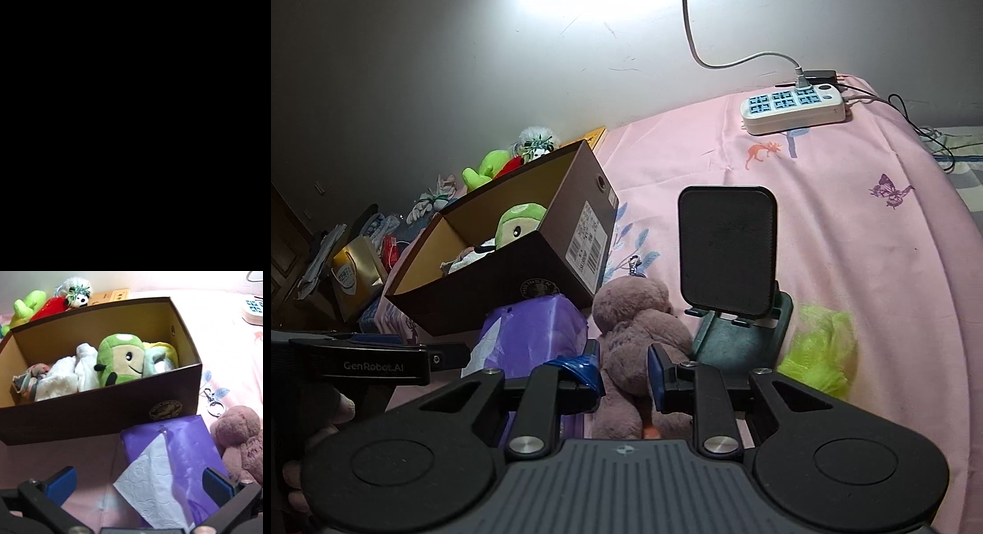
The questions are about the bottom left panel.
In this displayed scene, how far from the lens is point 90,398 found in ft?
0.758

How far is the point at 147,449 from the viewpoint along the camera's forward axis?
0.215m

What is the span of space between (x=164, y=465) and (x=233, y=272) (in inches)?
25.44

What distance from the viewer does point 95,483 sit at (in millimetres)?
266

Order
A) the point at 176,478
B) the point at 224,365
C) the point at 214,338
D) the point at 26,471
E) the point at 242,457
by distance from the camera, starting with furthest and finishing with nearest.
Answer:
1. the point at 214,338
2. the point at 224,365
3. the point at 26,471
4. the point at 242,457
5. the point at 176,478

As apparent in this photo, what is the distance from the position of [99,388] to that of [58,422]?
3.46 inches

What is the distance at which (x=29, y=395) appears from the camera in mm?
359

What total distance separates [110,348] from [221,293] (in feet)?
1.638

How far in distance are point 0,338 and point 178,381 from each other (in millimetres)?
618

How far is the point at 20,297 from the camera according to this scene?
649mm

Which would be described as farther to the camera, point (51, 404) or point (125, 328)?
point (125, 328)

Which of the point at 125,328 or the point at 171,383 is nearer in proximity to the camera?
the point at 171,383

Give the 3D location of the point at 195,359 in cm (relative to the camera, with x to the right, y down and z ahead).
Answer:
(7.6, -5.2, 24.7)

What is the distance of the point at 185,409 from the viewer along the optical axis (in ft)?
0.907

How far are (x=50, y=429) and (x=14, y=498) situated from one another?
0.689ft

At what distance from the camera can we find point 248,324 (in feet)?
1.500

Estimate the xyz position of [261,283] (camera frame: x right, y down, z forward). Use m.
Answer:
(0.421, -0.406, 0.533)

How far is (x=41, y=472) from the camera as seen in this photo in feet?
0.941

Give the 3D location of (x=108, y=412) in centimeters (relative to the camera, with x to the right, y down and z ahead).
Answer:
(-2.7, 1.1, 25.8)

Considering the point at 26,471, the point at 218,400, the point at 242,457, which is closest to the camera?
the point at 242,457

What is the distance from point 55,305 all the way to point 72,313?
0.257 meters

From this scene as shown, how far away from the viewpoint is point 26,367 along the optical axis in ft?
1.412
